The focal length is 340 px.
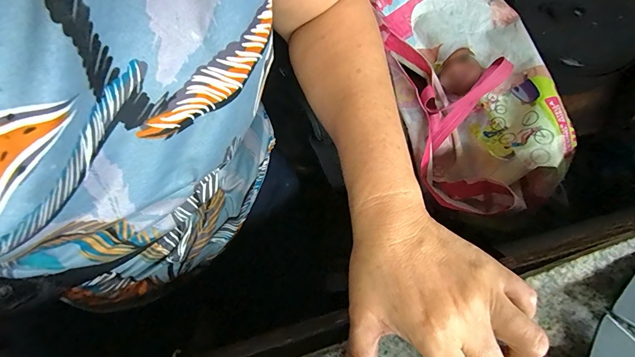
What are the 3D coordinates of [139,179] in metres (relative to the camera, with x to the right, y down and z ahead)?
(-0.126, 0.001, 0.246)

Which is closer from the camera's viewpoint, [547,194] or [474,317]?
[474,317]

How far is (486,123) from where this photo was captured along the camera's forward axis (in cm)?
46.5

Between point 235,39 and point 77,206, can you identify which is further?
point 77,206

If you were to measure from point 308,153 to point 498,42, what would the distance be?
1.090 ft

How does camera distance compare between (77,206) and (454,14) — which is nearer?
(77,206)

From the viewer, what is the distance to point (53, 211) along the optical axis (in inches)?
8.47

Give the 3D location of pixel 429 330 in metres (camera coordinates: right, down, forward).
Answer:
(0.065, 0.088, 0.194)

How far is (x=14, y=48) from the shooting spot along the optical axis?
0.157m

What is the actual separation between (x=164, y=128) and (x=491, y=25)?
0.494 meters

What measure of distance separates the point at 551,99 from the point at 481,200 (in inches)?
6.09

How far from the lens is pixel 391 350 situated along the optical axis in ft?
0.755

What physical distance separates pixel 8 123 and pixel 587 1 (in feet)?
2.288

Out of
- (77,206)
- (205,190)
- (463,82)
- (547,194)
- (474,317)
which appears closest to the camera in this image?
(474,317)

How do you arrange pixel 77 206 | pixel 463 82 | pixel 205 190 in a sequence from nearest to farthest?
pixel 77 206
pixel 205 190
pixel 463 82

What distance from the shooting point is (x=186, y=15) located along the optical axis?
0.194 meters

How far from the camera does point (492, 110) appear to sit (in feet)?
1.504

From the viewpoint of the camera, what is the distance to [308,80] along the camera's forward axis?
288 mm

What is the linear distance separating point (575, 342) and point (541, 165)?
0.230m

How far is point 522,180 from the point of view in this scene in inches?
17.26

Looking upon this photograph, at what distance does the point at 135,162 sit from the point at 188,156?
0.035 metres

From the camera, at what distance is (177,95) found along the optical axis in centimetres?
22.1

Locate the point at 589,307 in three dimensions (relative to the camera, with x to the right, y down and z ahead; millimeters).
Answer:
(193, 91, 232)
